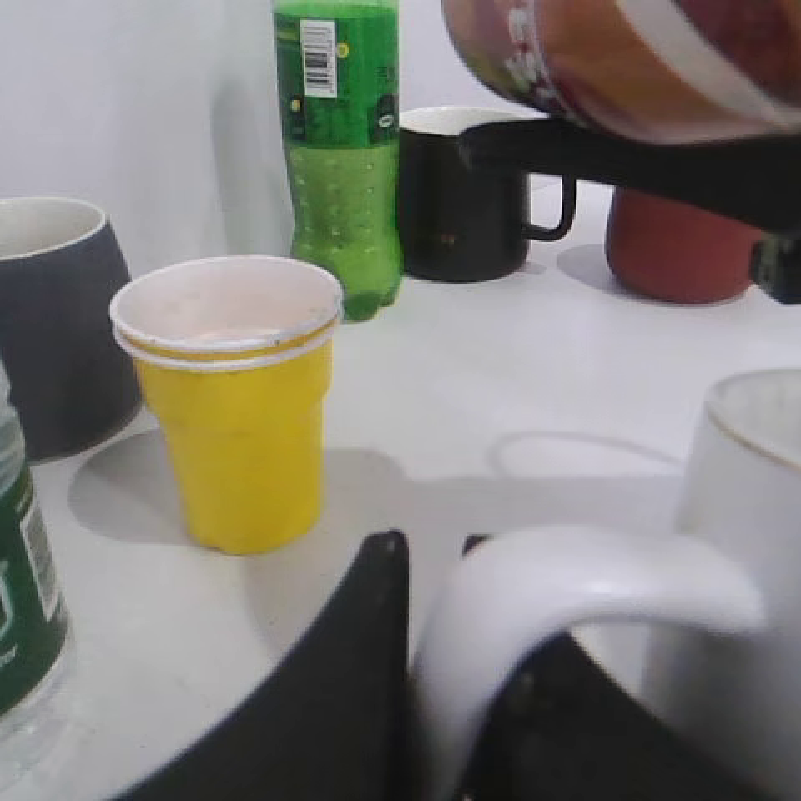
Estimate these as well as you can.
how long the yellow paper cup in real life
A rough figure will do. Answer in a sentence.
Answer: The estimate for the length of the yellow paper cup is 0.10 m.
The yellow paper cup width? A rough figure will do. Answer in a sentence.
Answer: Edge to edge, the yellow paper cup spans 0.06 m.
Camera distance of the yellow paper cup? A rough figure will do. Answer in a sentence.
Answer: The yellow paper cup lies at roughly 0.24 m from the camera.
